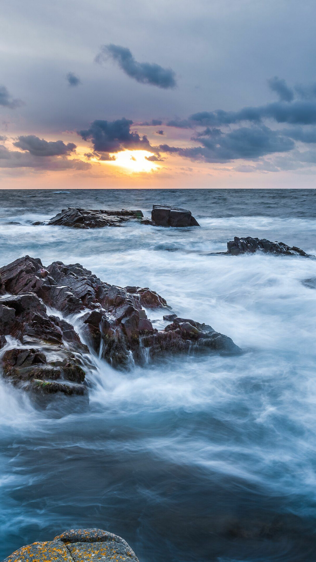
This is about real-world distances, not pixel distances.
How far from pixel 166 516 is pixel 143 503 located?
28 cm

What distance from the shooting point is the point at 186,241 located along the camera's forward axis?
64.9ft

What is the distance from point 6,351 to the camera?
5.50 m

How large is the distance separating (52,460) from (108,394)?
58.5 inches

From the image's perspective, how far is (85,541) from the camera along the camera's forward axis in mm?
2262

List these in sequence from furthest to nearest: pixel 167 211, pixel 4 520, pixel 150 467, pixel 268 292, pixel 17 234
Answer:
pixel 167 211
pixel 17 234
pixel 268 292
pixel 150 467
pixel 4 520

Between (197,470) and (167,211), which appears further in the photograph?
(167,211)

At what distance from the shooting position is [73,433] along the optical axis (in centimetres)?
469

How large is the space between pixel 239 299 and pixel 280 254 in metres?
4.81

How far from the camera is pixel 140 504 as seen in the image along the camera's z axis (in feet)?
12.2

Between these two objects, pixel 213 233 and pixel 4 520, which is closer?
pixel 4 520

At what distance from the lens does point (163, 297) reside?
959 centimetres

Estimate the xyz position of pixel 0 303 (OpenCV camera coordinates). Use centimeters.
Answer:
(-274, 39, 634)

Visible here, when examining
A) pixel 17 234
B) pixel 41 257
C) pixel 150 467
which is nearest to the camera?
pixel 150 467

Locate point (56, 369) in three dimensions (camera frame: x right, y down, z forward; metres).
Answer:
(-1.40, 1.23, 5.07)

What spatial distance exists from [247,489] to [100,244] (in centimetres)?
1550

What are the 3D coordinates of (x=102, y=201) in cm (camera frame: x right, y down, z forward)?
(-819, -1184, 5431)

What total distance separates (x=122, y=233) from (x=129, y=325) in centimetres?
1551

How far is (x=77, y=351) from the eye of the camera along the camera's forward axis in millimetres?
5969

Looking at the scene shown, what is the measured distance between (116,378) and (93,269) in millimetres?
7533

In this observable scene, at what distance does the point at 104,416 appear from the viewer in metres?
5.14

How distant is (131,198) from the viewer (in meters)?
62.0

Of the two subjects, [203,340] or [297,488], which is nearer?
[297,488]
